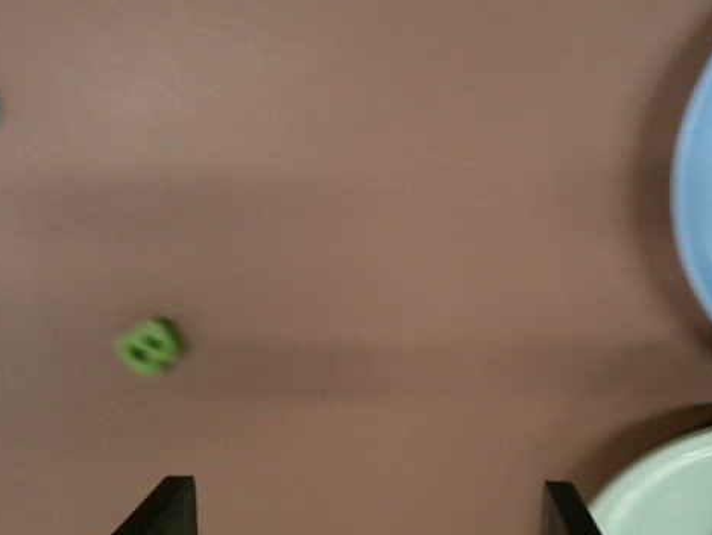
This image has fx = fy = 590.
In the real scene, point column 400, row 199 and point column 413, row 266 are separated by 3.3 cm, point to point.
Along the camera's viewing axis, point column 533, row 63 is 25.1 cm out.
In this image, the depth of point column 400, row 199 is roughly 27.7 cm.
From the viewpoint of this photo, point column 240, row 90 is 28.2 cm away.
Seen from the camera, point column 413, row 266 lies at a depth of 28.3 cm.
Relative to the camera, point column 689, row 157 sits at a depth of 23.2 cm.
The picture puts point column 280, row 392 at a depth of 31.3 cm.
A straight line from point column 240, row 90 to point column 689, row 157 would be 20.1 cm long.
